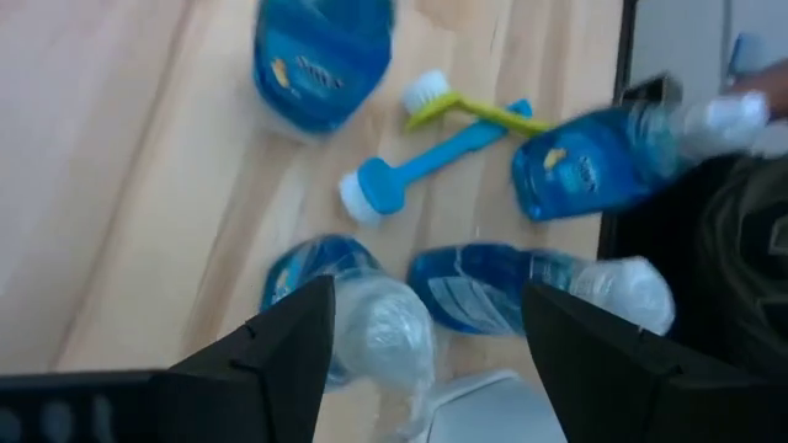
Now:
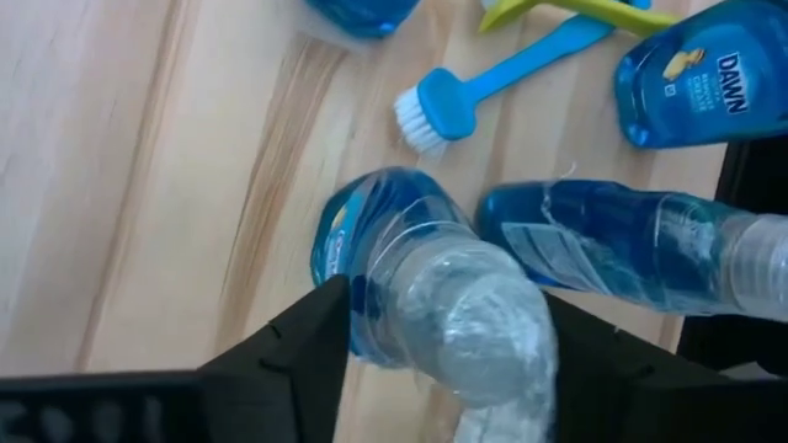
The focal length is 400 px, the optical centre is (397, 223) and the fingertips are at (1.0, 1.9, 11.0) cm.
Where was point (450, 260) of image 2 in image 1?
[369, 290]
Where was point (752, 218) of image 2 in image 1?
[588, 263]
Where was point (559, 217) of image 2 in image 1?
[468, 270]
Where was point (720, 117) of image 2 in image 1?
[583, 197]
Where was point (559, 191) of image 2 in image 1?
[467, 251]
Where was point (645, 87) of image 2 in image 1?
[533, 175]
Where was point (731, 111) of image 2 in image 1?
[589, 192]
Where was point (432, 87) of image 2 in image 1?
[369, 172]
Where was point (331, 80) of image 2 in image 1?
[287, 165]
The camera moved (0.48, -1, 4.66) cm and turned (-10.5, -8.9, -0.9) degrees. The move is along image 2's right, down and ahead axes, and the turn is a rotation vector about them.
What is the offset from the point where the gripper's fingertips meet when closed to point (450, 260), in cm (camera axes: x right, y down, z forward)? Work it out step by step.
Match in image 1: (369, 290)
Lens distortion: small
Without the rotation = (369, 290) rotated by (10.5, 8.9, 0.9) degrees = (431, 216)
Shift in y = 216 − 260 = -44 px
Pixels from centre = 216 − 223 = -7 px
Depth = (focal length × move down − pixels from centre × move ahead) / shift = (400 × (-1) − (-7) × 4.66) / (-44) = (-400 − (-32.62)) / (-44) = -367.38 / (-44) = 8.3 cm
Right of the camera = (x − centre x) × depth / focal length = (450 − 397) × 8.3 / 400 = 1.1 cm
Down from the camera = (y − centre y) × depth / focal length = (260 − 223) × 8.3 / 400 = 0.8 cm
From the fingertips = (right, down, depth) − fingertips = (1.1, 0.8, 8.3) − (1.0, 1.9, 11.0) = (0.1, -1.1, -2.7) cm
Between the fingers? no
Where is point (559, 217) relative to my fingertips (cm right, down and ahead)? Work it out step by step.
Match in image 1: (468, 270)
Lens distortion: small
Without the rotation = (468, 270) rotated by (10.5, 8.9, 0.9) degrees = (534, 198)
Shift in x = 534 − 559 = -25 px
Pixels from centre = 534 − 397 = 137 px
Depth = (focal length × move right − pixels from centre × move ahead) / shift = (400 × 0.48 − 137 × 4.66) / (-25) = (192 − 638.42) / (-25) = -446.42 / (-25) = 17.9 cm
Right of the camera = (x − centre x) × depth / focal length = (559 − 397) × 17.9 / 400 = 7.2 cm
Down from the camera = (y − centre y) × depth / focal length = (217 − 223) × 17.9 / 400 = -0.3 cm
From the fingertips = (right, down, depth) − fingertips = (7.2, -0.3, 17.9) − (1.0, 1.9, 11.0) = (6.2, -2.2, 6.9) cm
Between the fingers? no
